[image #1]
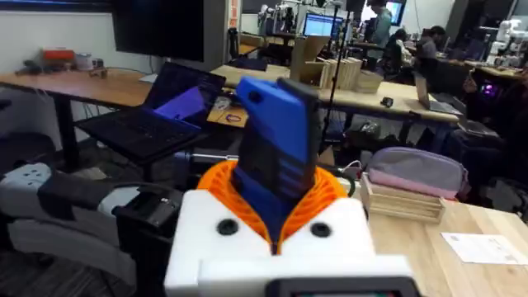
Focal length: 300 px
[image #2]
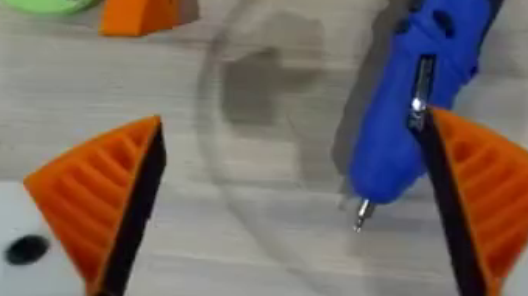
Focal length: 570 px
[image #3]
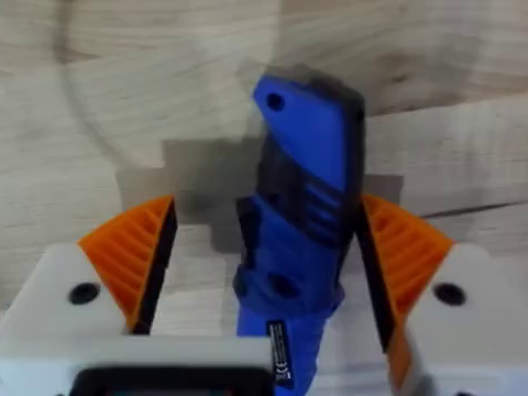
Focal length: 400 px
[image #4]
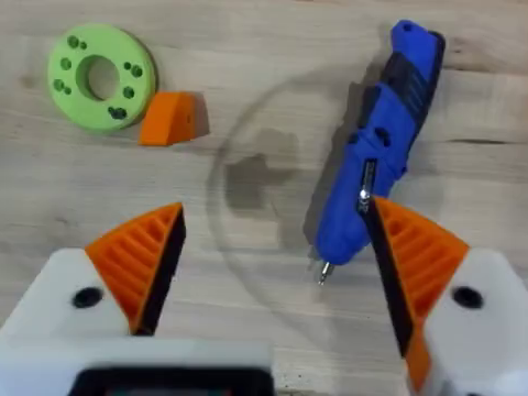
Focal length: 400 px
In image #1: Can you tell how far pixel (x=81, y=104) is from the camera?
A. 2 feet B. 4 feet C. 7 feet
C
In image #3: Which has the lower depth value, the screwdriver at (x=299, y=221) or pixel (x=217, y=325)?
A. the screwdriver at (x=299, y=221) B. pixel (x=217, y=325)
A
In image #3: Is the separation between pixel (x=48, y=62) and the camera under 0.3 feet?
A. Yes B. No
B
